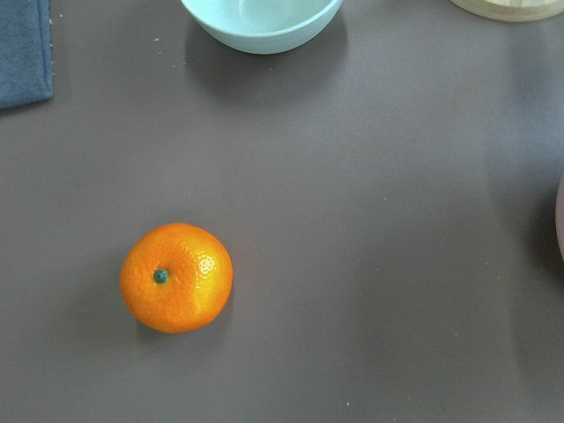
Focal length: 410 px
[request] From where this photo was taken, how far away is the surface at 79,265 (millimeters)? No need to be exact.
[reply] Its depth is about 312 mm.
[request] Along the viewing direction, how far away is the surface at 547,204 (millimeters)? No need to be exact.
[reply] 287 mm, roughly.
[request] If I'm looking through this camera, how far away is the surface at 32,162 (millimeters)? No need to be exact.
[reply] Looks like 336 mm.
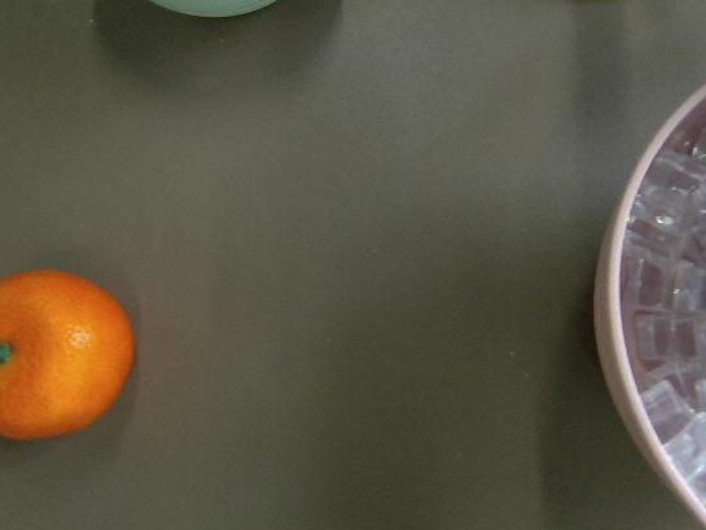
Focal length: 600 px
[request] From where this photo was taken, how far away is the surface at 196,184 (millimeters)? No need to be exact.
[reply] Its depth is about 328 mm.
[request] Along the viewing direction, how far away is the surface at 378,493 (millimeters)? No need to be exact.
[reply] 298 mm, roughly.
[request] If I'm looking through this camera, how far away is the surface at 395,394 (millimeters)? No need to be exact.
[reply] Looks like 305 mm.
